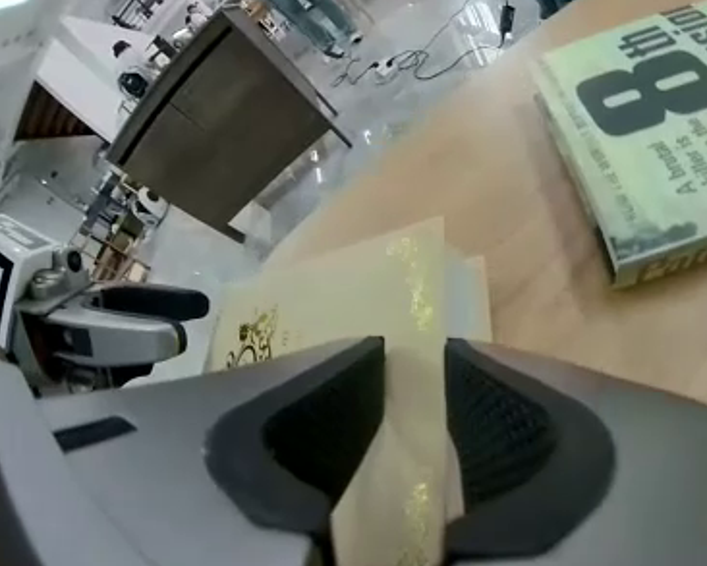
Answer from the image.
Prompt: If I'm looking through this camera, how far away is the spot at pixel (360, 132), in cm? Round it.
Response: about 118 cm

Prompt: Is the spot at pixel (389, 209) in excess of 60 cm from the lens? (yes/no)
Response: no

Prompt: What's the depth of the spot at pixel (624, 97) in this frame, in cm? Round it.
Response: about 9 cm

